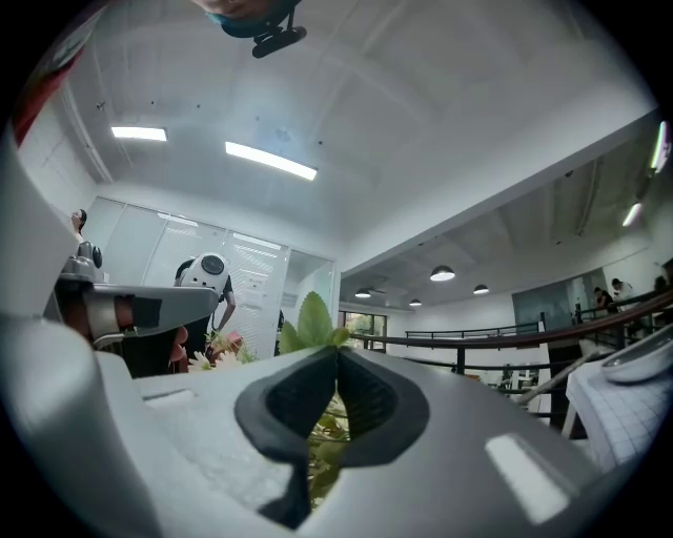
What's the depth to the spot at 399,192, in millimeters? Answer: 2208 mm, roughly.
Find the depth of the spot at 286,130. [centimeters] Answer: 131.4 cm or so.
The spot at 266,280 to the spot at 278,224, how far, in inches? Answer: About 43.6 in, straight-line.
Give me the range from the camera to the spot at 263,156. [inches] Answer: It's about 62.4 in away.
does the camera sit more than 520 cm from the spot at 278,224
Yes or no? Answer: no
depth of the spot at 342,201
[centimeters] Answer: Close to 327.5 cm.
